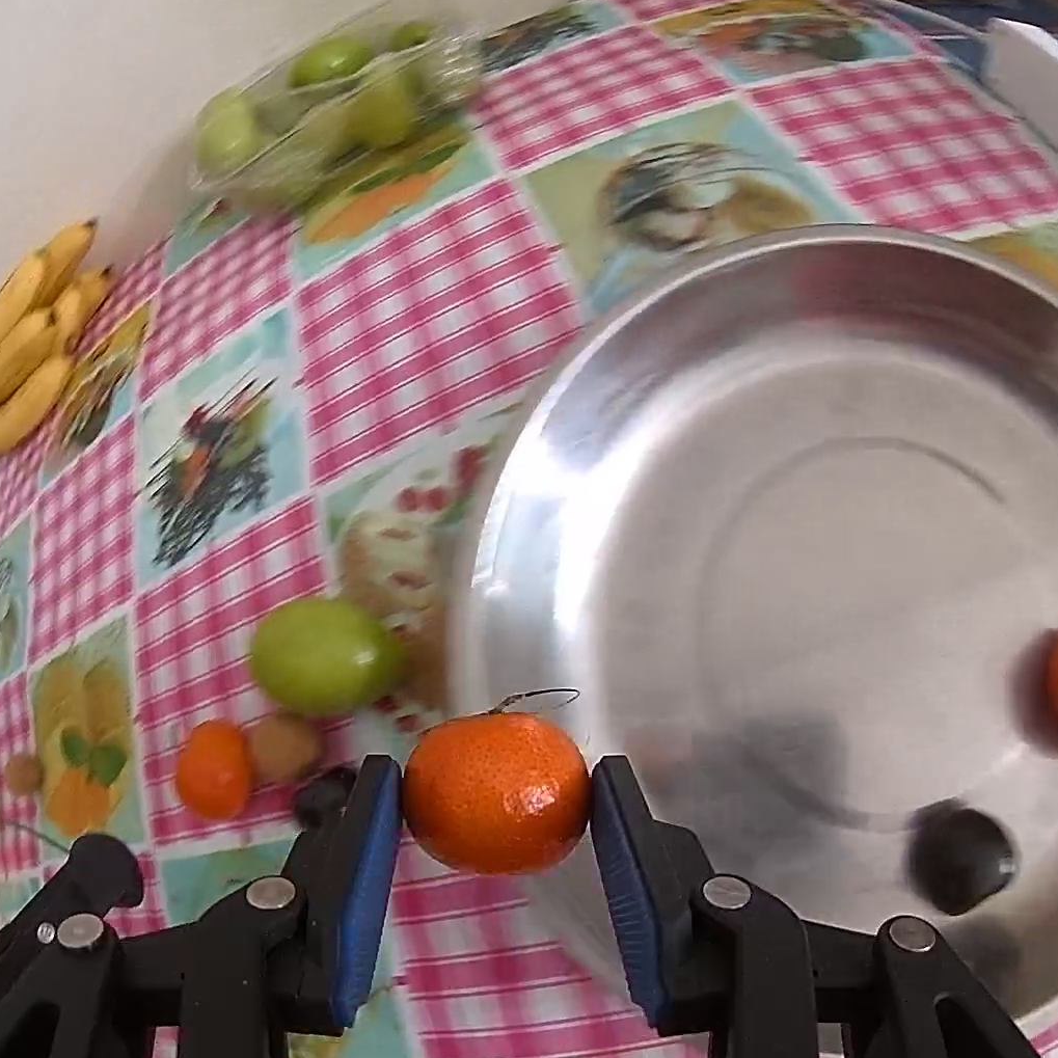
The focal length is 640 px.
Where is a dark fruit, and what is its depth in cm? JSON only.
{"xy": [962, 859], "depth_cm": 11.8}
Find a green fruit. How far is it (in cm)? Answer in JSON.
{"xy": [327, 656], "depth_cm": 19.4}
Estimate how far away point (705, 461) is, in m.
0.19
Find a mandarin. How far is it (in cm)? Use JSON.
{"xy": [498, 793], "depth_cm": 11.0}
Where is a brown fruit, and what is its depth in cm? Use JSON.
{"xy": [286, 747], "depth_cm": 20.7}
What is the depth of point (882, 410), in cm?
16.7
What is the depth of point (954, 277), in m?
0.14
